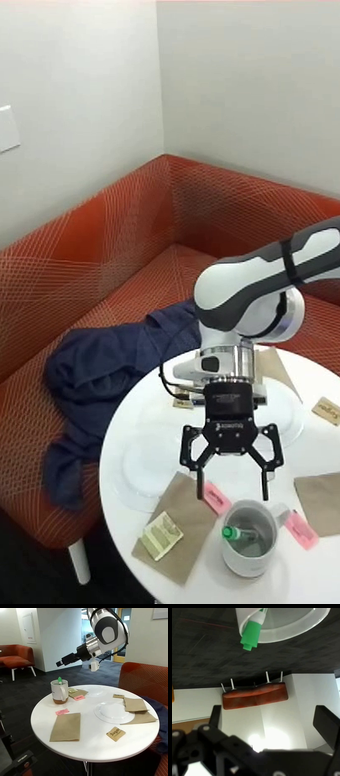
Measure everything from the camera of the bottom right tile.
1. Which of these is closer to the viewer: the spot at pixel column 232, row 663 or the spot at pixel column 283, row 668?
The spot at pixel column 232, row 663
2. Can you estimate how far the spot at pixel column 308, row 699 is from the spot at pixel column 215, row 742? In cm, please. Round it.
493 cm
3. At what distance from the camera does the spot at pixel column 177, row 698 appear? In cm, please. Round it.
402 cm
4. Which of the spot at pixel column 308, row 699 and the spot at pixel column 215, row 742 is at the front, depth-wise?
The spot at pixel column 215, row 742
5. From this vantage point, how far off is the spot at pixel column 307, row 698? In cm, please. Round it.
483 cm
